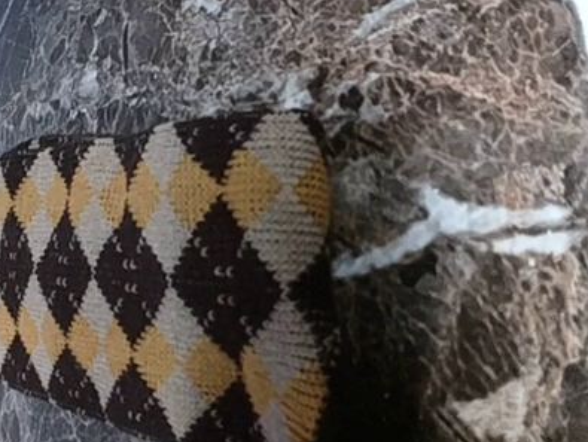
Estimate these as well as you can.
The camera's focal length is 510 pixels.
1. In this picture, how far from the camera is the sock seen at (148, 287) in centimeters?
The sock seen at (148, 287) appears at a camera distance of 11.5 cm.
2. In this picture, how far from the camera is pixel (258, 197) in centimeters?
Pixel (258, 197) appears at a camera distance of 9.8 cm.
3. In this picture, how far from the camera is pixel (165, 252) in centimeters?
Pixel (165, 252) appears at a camera distance of 11.1 cm.
4. In this picture, how far from the camera is pixel (45, 97) in centimeters?
Pixel (45, 97) appears at a camera distance of 16.8 cm.
5. In this picture, how far from the camera is pixel (143, 103) in centimeters?
Pixel (143, 103) appears at a camera distance of 14.2 cm.
